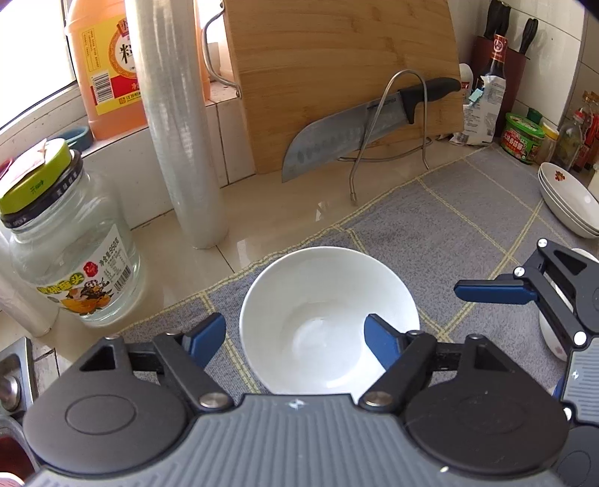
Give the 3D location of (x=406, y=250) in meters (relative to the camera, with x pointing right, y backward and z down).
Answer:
(0.110, -0.265, -0.001)

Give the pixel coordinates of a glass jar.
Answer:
(71, 247)

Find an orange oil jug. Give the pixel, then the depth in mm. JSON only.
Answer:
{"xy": [109, 67], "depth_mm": 167}

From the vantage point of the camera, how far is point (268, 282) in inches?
7.01

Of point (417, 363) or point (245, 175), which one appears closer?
point (417, 363)

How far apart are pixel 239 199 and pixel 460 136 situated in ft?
1.382

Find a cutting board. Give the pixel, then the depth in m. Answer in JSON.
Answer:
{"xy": [337, 75], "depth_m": 0.240}

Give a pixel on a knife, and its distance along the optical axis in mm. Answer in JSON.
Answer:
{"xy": [367, 120], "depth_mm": 271}

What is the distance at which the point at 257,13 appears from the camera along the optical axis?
0.591ft

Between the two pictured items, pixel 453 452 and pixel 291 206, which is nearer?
pixel 453 452

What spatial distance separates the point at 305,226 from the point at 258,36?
0.194 meters

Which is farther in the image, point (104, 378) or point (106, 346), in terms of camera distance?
point (106, 346)

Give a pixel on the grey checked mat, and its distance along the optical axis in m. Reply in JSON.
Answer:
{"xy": [431, 232], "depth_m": 0.282}

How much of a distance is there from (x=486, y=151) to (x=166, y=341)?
58.7cm

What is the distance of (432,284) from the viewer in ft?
0.785

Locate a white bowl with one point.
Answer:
(330, 318)

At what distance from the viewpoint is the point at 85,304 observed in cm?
17.6

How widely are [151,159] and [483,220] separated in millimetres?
399

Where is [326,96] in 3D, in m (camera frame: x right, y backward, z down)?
(0.029, -0.244, -0.154)

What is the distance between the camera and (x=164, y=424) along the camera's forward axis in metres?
0.045

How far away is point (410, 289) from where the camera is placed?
235 mm

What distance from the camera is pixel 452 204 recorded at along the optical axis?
1.043 feet

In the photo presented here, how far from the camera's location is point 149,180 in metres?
0.264
